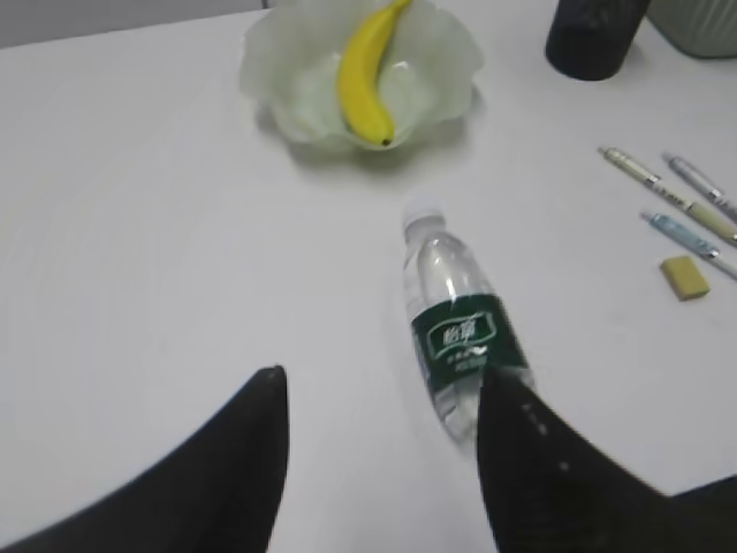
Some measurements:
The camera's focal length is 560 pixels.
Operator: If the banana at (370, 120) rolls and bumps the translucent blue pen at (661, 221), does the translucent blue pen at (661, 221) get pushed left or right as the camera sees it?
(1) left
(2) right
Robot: 2
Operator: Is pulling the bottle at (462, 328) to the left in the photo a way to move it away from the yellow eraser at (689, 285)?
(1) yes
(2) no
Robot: 1
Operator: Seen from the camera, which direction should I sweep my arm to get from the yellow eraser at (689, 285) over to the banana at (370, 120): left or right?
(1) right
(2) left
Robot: 2
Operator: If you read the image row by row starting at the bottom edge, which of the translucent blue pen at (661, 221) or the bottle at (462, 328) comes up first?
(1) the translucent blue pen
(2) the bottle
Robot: 2
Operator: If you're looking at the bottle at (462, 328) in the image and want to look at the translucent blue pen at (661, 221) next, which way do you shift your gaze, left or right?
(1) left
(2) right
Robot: 2
